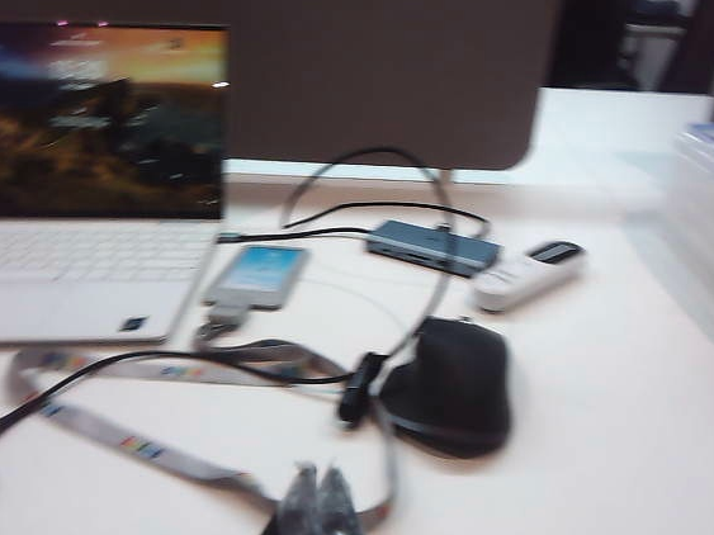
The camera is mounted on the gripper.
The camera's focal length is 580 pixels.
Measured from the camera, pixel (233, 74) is 69 cm away.
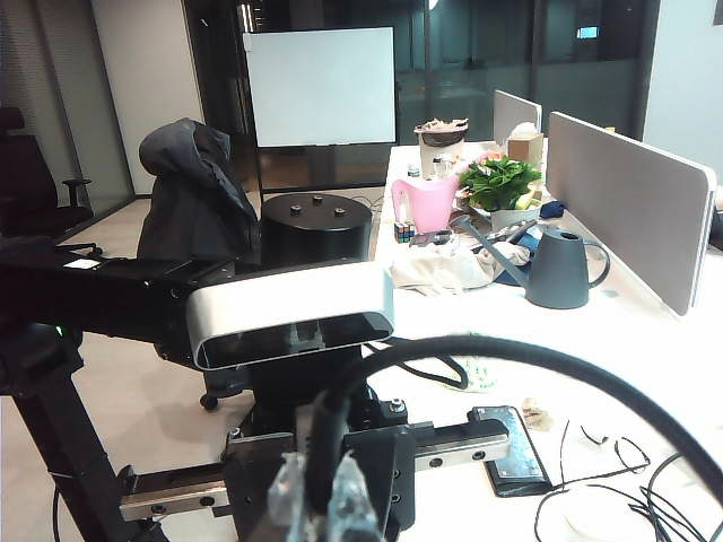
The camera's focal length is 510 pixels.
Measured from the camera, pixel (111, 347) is 280 cm away.
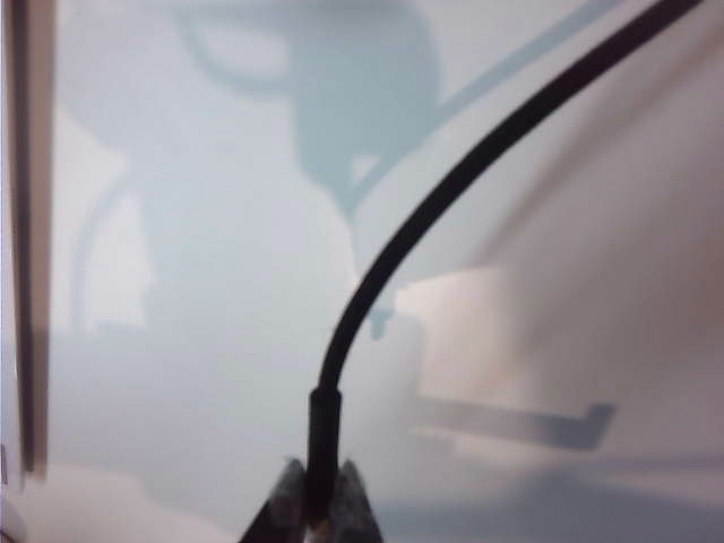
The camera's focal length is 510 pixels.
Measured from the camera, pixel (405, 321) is 14 cm away.
